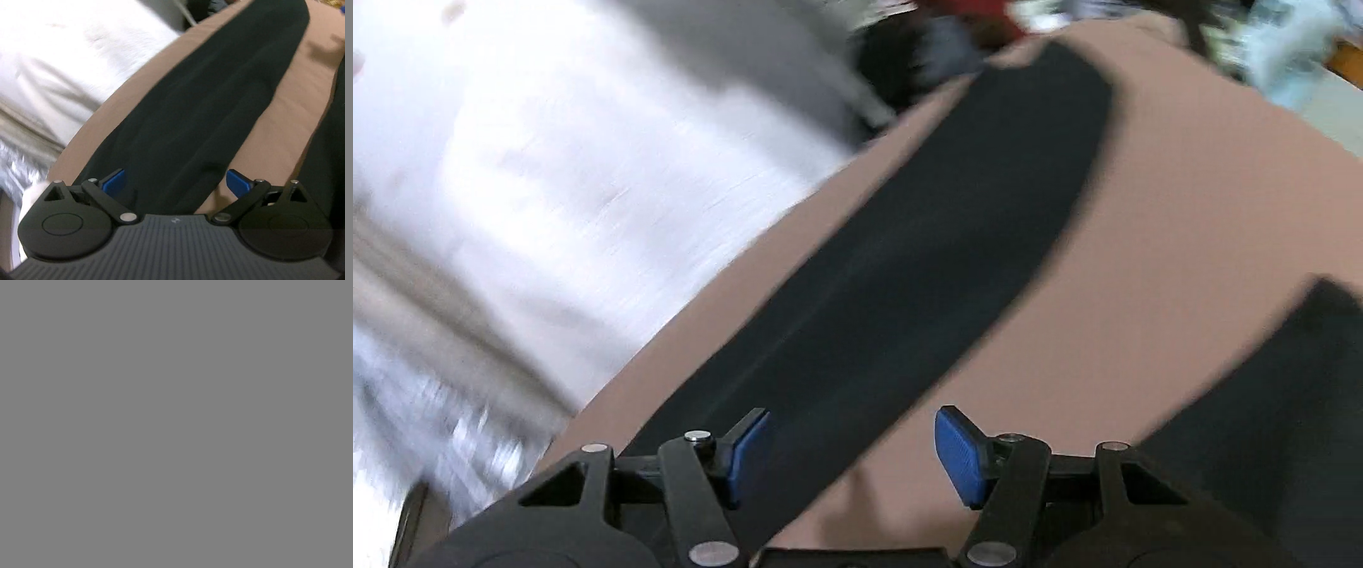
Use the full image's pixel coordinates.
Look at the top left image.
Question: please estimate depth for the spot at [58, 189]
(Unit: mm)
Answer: Approximately 81 millimeters.

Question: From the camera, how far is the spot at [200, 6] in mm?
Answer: 609 millimeters from the camera.

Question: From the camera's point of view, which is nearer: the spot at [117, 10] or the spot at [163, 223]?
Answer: The spot at [163, 223], I think.

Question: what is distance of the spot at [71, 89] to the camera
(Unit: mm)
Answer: I'd estimate 599 millimeters.

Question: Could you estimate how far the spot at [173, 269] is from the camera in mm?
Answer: Depth: 39 millimeters.

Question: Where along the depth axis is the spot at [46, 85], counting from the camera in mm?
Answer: 550 millimeters.

